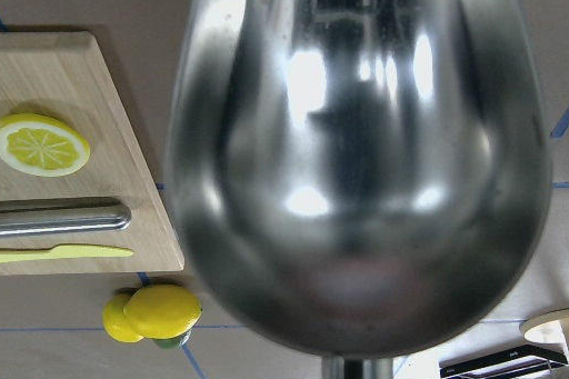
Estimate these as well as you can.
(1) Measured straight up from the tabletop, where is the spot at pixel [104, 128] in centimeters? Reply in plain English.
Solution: Its height is 1.6 cm.
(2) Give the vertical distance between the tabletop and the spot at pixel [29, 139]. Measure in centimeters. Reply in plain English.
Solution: Its height is 3.2 cm.
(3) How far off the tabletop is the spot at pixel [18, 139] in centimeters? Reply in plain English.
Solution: Its height is 3.3 cm.
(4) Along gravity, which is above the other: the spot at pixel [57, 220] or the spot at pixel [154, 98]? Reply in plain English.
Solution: It's the spot at pixel [57, 220].
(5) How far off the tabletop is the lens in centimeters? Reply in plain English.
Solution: It's 25.4 cm up.
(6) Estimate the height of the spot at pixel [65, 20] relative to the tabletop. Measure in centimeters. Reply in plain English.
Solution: Its height is 0.0 cm.
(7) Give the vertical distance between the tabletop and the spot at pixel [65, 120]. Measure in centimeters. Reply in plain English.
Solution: Its height is 1.7 cm.
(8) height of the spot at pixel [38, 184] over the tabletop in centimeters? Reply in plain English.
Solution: Its height is 1.7 cm.
